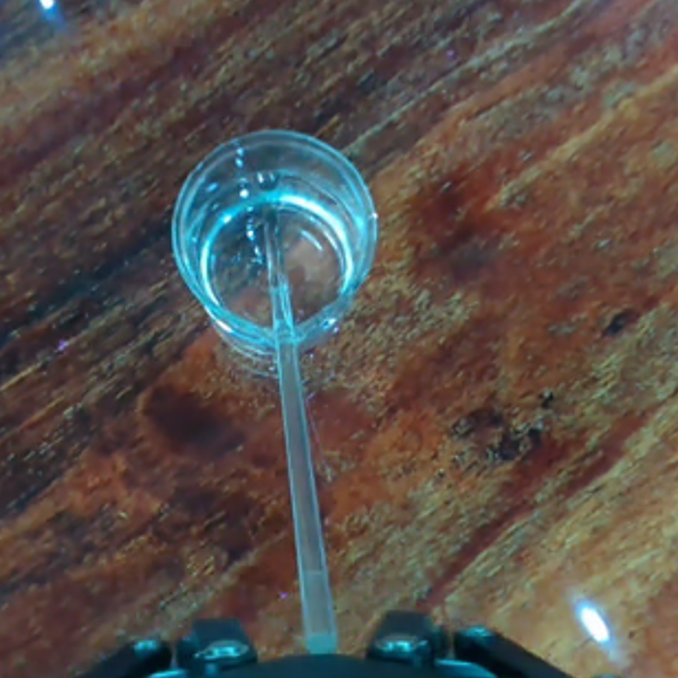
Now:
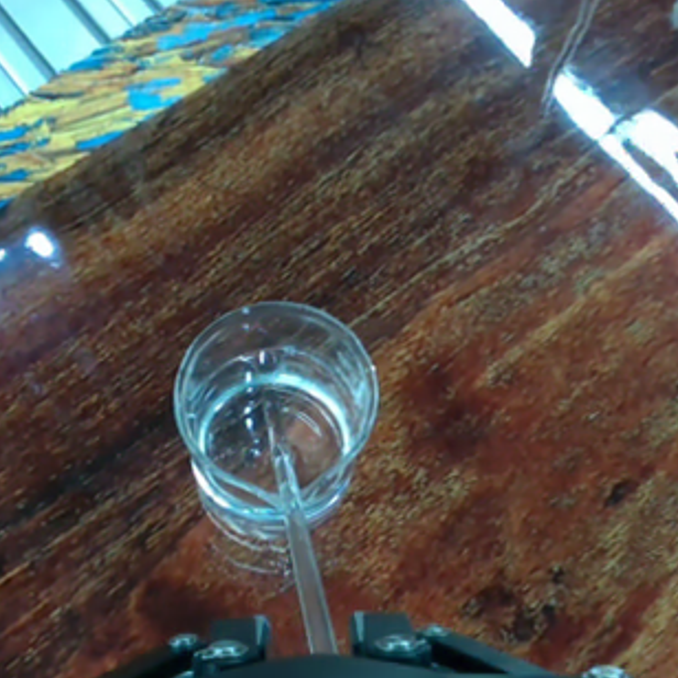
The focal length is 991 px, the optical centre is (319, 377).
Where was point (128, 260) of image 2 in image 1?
[135, 53]
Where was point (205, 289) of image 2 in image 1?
[215, 89]
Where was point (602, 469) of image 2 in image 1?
[604, 299]
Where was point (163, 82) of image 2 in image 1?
out of view
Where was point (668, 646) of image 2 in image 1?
[645, 472]
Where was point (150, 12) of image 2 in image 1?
out of view
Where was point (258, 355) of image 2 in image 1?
[258, 176]
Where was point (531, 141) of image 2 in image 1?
out of view
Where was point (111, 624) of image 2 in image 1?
[119, 424]
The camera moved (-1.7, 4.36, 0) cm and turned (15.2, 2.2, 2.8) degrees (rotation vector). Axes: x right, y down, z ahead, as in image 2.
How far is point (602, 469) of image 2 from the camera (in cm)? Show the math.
Match in image 1: (604, 299)
Lens distortion: small
With the camera's turn undone = (604, 299) rotated by (-15.2, -2.2, -2.8) degrees = (569, 551)
Parallax in y = 551 - 469 = 82 px
Pixels from centre = 551 - 377 = 174 px
Depth = (focal length · move down - pixels from centre · move ahead) / parallax = (991 · 4.36 - 174 · 0) / 82 = (4320.76 - 0) / 82 = 4320.76 / 82 = 52.7 cm
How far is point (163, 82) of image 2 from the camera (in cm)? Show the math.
Match in image 1: out of view, so can't triangulate
Estimated depth ≈ 60.2 cm
